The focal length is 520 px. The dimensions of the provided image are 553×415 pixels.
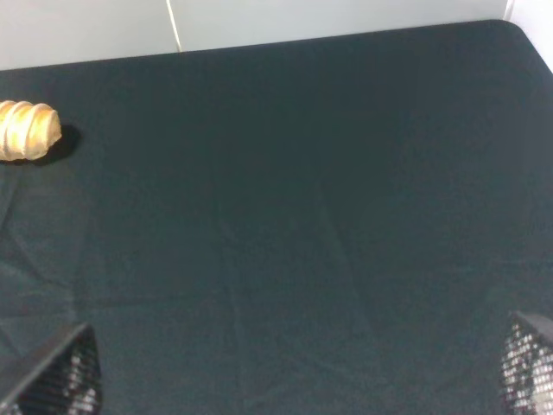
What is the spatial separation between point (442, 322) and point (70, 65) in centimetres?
53.4

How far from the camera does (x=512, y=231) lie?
1.407 ft

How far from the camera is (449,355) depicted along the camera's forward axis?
0.359 meters

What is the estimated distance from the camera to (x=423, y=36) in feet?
2.136

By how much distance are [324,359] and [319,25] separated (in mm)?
445

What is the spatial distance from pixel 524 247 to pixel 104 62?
1.698 ft

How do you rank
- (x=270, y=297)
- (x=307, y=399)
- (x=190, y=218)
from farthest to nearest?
(x=190, y=218) → (x=270, y=297) → (x=307, y=399)

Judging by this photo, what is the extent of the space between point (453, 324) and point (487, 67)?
1.141 feet

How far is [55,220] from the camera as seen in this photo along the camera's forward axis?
0.476 m

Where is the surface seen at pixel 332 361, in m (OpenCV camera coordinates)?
(0.040, 0.104, 0.362)

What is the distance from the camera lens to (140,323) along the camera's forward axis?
0.394 meters

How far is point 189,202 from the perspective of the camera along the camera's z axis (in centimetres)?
47.8

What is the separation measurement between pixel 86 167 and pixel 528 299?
0.411 meters

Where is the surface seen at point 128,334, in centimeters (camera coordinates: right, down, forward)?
(-10.8, 9.1, 38.9)

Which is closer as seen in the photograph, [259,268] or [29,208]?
[259,268]

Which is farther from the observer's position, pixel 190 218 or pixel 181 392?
pixel 190 218

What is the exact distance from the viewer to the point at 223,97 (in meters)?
0.590

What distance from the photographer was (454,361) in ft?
1.166

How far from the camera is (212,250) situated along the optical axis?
438mm

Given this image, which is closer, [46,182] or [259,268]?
[259,268]

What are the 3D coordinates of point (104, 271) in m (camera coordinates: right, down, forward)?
(-0.139, 0.049, 0.431)

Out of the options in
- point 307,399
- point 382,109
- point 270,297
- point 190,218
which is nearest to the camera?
point 307,399

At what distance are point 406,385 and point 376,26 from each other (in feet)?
1.555
